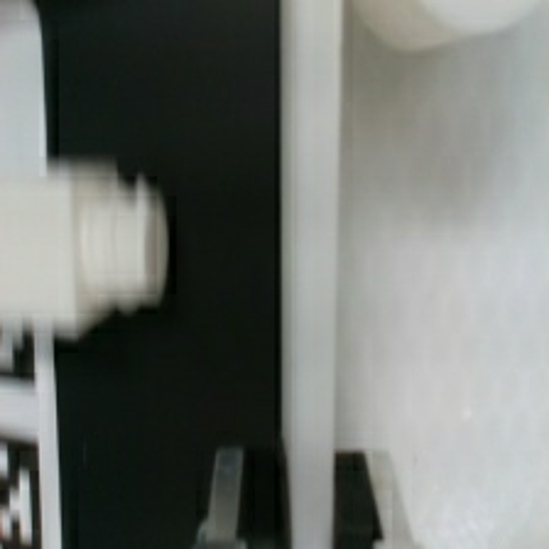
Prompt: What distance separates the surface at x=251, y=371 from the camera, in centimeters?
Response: 16.6 cm.

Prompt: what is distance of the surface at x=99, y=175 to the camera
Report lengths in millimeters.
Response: About 159 mm from the camera.

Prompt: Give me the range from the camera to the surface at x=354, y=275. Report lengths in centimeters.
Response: That's 13.4 cm.

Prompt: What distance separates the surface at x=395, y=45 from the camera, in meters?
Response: Roughly 0.124 m from the viewpoint.

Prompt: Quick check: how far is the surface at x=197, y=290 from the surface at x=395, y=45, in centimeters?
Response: The distance is about 9.6 cm.

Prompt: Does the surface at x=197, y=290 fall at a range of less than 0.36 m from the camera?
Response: yes

